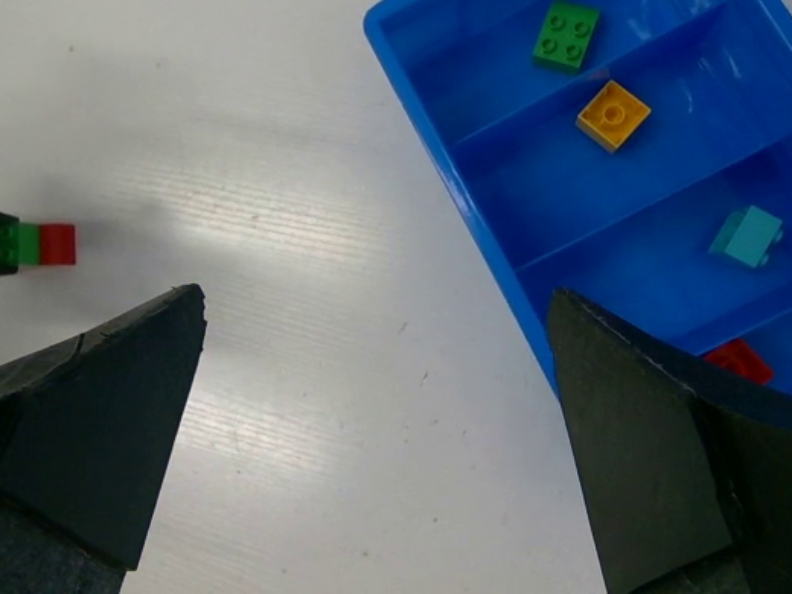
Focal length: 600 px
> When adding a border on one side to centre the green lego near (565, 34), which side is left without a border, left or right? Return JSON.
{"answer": "left"}
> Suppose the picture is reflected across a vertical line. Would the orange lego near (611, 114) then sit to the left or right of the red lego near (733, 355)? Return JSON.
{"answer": "right"}
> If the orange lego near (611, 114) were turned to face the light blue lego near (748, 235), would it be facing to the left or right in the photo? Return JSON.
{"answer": "right"}
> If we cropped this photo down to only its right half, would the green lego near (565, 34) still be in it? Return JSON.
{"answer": "yes"}
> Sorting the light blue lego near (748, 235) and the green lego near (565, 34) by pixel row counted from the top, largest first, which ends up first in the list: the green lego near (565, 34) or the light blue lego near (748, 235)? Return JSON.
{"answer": "the light blue lego"}
